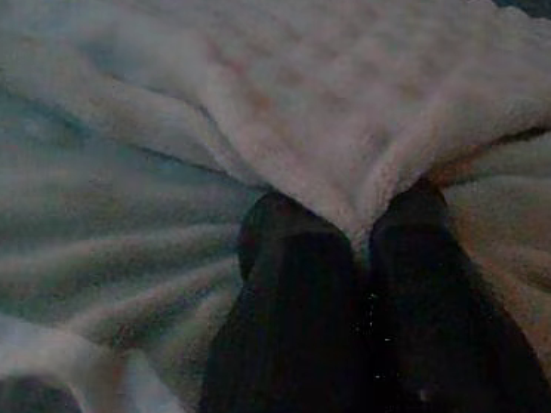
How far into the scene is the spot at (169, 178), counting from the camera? 11.0 cm
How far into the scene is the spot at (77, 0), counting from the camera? 12.8 cm
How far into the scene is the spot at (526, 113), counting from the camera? 12.6 cm
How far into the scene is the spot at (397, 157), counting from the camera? 9.5 cm
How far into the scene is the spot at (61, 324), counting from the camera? 9.5 cm
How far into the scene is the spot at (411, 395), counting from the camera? 6.2 cm
